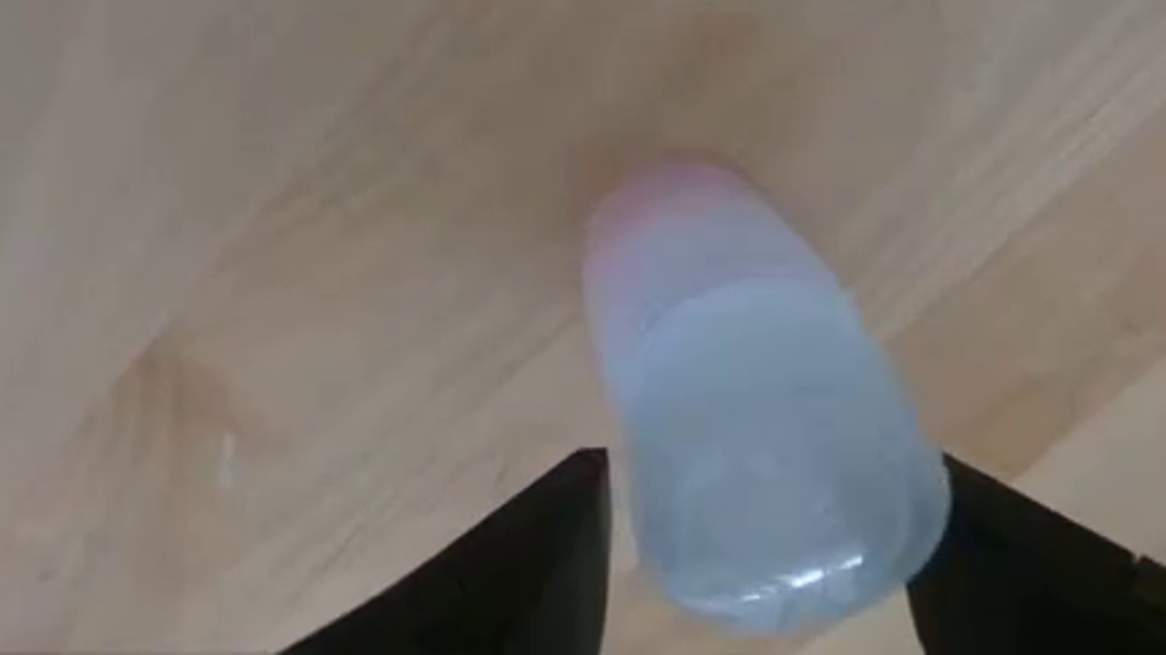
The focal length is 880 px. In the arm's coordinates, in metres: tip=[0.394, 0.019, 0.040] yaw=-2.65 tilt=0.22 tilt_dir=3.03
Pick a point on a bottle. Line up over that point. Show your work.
Bottle: pixel (790, 478)
Where the gripper would land: (677, 314)
Gap right in the image ≈ -0.004 m
Gap up in the image ≈ 0.019 m, after correcting for the viewing angle (in raw pixels, the point is below the landing spot)
Image right, in the arm's axes = (cos(yaw), sin(yaw)) = (cos(-2.65), sin(-2.65)) = (-0.882, -0.472)
Image up, in the arm's axes = (-sin(yaw), cos(yaw)) = (0.472, -0.882)
Move = gap right × image right + gap up × image up = -0.004 × (-0.882, -0.472) + 0.019 × (0.472, -0.882) = (0.012, -0.015) m
Goal = tip + move = (0.394, 0.019) + (0.012, -0.015) = (0.406, 0.004) m
Distance to move = √(0.012² + (-0.015)²) = 0.019 m
Lined up before moving (within 0.02 m)? 0.019 < 0.02, so yes
